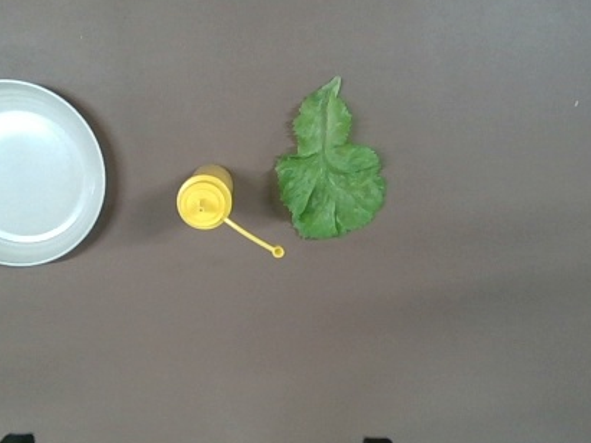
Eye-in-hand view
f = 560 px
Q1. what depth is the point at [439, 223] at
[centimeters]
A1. I'd say 65.0 centimeters.

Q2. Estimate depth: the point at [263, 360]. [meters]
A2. About 0.661 meters.

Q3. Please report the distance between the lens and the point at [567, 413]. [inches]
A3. It's 28.1 inches away.

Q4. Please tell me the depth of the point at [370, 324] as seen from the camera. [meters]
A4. Looks like 0.665 meters.

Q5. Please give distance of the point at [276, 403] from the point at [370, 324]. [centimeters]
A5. roughly 15.0 centimeters

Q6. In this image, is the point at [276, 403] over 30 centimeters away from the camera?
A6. yes

